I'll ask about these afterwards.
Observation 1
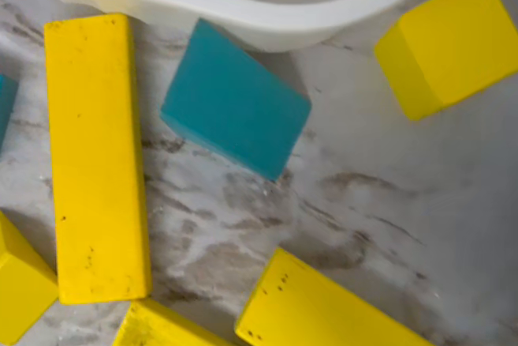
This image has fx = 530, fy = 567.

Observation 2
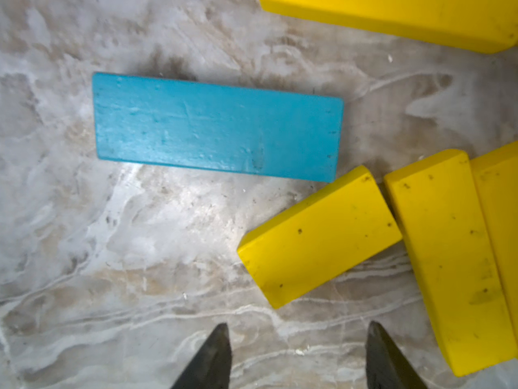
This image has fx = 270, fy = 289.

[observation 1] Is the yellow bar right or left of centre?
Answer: left
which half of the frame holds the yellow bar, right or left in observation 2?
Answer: right
